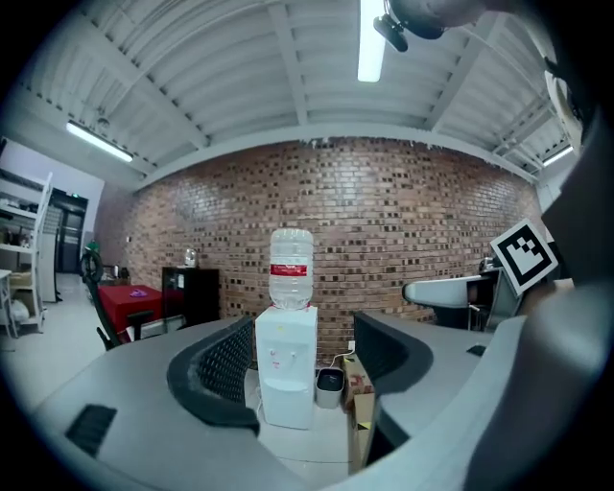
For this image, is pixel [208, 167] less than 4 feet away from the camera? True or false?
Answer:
False
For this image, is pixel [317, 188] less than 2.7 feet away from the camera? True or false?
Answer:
False
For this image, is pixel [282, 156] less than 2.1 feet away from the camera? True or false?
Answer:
False
